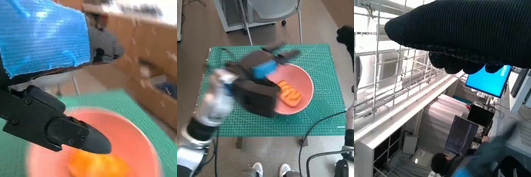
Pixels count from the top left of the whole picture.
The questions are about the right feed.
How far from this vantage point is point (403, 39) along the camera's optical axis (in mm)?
77

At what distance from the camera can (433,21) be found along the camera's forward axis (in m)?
0.07

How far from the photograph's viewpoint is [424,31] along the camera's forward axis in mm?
69

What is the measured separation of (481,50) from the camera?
0.06 metres

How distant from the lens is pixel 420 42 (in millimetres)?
73

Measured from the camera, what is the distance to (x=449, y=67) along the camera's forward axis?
0.10 meters

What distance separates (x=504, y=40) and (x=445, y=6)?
0.094ft

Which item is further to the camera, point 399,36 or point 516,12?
point 399,36

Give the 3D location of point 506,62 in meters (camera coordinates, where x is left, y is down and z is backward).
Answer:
(-0.026, -0.011, -0.059)

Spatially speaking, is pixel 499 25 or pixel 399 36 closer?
pixel 499 25

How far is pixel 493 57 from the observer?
0.06 m

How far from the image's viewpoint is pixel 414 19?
71 millimetres

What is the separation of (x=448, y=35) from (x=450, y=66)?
39mm

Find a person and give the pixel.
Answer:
(438, 162)

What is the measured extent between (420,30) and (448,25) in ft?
0.05

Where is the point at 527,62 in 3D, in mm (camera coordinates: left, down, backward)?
(-33, -10, -55)
